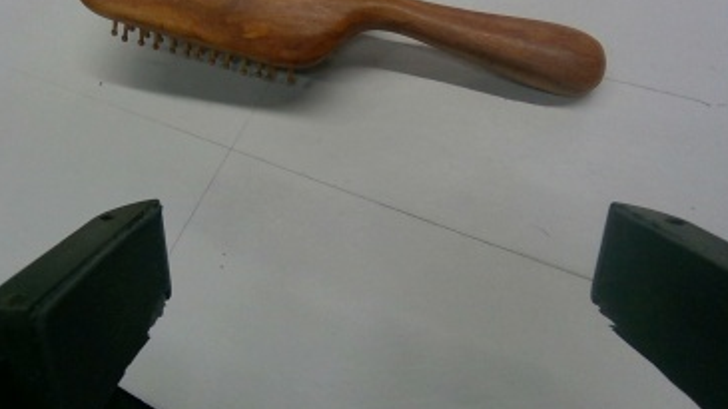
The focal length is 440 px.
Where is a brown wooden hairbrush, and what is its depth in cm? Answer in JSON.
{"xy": [258, 12], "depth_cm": 18.4}
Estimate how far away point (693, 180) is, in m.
0.174
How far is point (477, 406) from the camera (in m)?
0.153
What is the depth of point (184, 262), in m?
0.188
